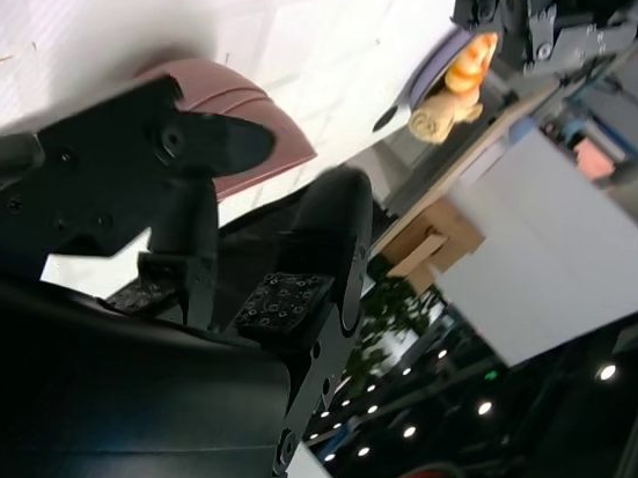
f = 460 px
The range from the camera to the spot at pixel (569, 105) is 2.29 m.
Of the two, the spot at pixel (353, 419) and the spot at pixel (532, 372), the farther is the spot at pixel (353, 419).
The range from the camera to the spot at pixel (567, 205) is 1.93 m.
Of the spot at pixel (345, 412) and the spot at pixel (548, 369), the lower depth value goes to the spot at pixel (548, 369).
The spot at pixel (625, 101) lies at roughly 3.59 m from the camera.
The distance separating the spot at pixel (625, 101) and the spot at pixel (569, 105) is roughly 1.78 m.
